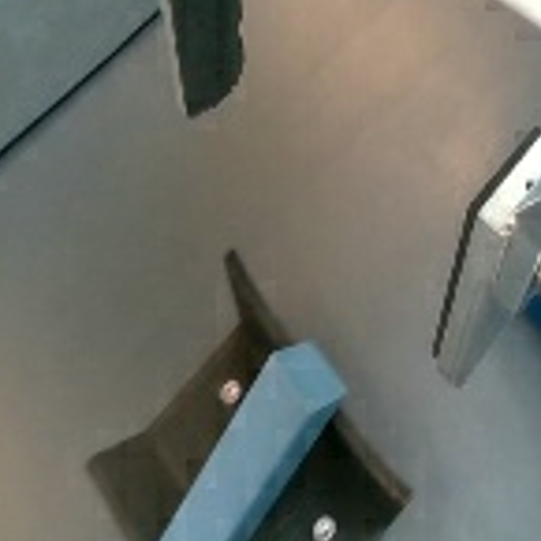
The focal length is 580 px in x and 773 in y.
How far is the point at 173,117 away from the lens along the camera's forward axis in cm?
39.8

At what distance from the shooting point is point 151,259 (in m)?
0.37

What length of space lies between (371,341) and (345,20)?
179 mm

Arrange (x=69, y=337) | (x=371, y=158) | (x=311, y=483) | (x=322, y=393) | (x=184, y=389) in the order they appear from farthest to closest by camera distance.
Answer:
(x=371, y=158)
(x=69, y=337)
(x=184, y=389)
(x=311, y=483)
(x=322, y=393)

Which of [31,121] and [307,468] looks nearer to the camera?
[307,468]

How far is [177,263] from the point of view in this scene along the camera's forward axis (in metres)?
0.36

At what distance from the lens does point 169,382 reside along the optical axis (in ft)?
1.12

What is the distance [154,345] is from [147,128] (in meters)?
0.12

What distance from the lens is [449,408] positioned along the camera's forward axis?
0.32m

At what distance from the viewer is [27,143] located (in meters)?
0.40

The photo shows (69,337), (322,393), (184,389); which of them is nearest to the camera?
(322,393)

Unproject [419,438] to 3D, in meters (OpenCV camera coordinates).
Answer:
(0.084, 0.071, 0.320)

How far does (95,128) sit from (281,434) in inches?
9.33

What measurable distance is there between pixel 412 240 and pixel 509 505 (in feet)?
0.42

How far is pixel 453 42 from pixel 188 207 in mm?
200

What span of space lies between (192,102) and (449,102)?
0.871 ft

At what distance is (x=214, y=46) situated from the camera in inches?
6.35

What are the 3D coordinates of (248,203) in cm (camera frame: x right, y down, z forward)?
(-1.4, -3.2, 37.4)

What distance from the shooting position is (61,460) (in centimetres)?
33.2

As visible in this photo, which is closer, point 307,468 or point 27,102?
point 307,468

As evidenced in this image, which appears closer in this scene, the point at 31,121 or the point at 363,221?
the point at 363,221

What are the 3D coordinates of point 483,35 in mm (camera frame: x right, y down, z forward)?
(147, -122, 401)

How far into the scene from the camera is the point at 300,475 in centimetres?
31.2
